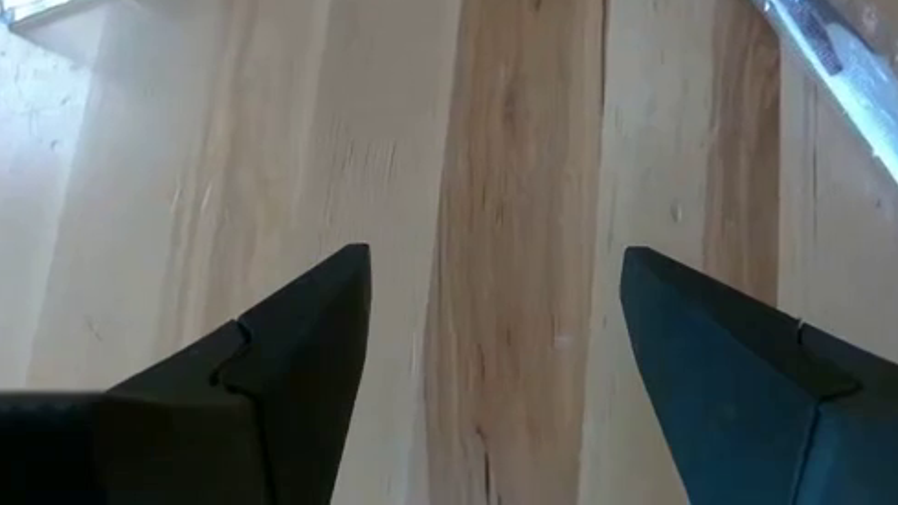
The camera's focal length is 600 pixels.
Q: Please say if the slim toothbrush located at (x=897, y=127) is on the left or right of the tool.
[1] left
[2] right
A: [2]
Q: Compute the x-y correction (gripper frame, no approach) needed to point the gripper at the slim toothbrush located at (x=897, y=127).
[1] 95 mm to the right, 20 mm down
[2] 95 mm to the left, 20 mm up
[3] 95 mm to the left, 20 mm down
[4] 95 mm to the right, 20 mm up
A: [4]
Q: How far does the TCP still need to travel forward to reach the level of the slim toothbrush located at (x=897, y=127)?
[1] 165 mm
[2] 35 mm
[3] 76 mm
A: [2]
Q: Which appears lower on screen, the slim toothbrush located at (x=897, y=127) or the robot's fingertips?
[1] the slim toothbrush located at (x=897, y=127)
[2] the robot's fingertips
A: [2]
